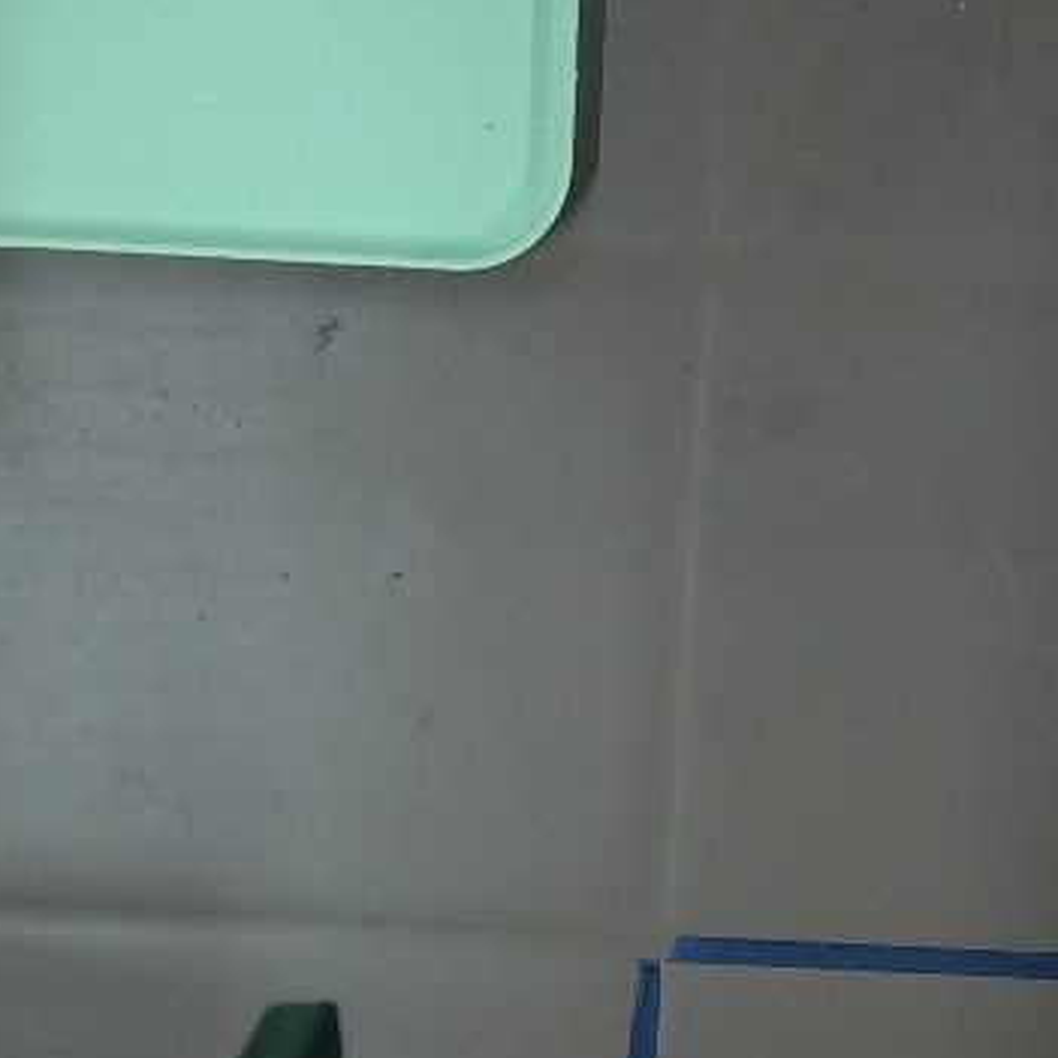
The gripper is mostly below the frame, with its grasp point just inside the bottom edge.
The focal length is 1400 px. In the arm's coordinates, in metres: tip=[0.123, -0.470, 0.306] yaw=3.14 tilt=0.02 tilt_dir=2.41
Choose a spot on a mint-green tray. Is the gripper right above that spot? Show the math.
Mint-green tray: pixel (245, 28)
Going straight down, the gripper lands at: (689, 596)
Offset right in the image ≈ -0.132 m
Offset up in the image ≈ 0.183 m
Image right, in the arm's axes = (cos(yaw), sin(yaw)) = (cos(3.14), sin(3.14)) = (-1.000, 0.002)
Image up, in the arm's axes = (-sin(yaw), cos(yaw)) = (-0.002, -1.000)
Move = offset right * image right + offset up * image up = -0.132 * (-1.000, 0.002) + 0.183 * (-0.002, -1.000) = (0.132, -0.183) m
New position = tip + move = (0.123, -0.470) + (0.132, -0.183) = (0.255, -0.653) m
Distance to move = sqrt(0.132^2 + (-0.183)^2) = 0.226 m
Lined up (within 0.02 m)? 0.226 >= 0.02, so no
